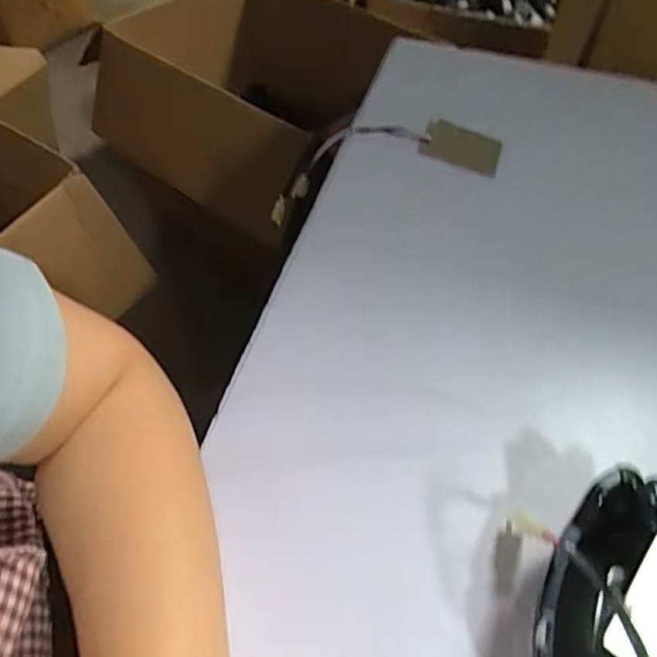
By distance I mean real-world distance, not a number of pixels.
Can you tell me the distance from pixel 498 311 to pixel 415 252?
0.109 m

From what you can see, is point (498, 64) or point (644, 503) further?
point (498, 64)

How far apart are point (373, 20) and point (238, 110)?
1.692 feet

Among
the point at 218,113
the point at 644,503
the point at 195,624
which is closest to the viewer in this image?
the point at 195,624

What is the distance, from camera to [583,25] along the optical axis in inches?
30.26

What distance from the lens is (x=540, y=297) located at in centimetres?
60.3

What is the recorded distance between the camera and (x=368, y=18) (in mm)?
1416

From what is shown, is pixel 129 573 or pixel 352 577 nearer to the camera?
pixel 129 573

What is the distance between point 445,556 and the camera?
33.4 centimetres

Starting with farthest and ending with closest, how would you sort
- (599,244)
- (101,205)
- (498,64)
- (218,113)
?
(218,113) > (101,205) > (498,64) > (599,244)

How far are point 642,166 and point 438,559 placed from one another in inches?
17.26

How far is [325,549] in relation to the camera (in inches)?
13.66

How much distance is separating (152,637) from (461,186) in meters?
0.463

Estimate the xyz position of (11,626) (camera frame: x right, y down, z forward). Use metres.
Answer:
(-0.131, 0.124, 0.247)

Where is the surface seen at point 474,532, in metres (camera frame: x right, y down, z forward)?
(0.085, 0.118, 0.345)

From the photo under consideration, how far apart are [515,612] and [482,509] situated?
0.188ft

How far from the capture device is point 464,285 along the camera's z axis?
2.034 feet

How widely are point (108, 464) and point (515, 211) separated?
0.440 metres

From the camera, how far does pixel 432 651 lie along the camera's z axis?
30.7 centimetres

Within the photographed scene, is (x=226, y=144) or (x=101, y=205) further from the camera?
(x=226, y=144)

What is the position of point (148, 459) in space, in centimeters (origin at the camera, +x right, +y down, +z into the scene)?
(-8.9, 6.5, 29.3)

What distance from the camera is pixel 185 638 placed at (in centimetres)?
24.3

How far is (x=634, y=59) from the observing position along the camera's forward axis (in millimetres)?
799
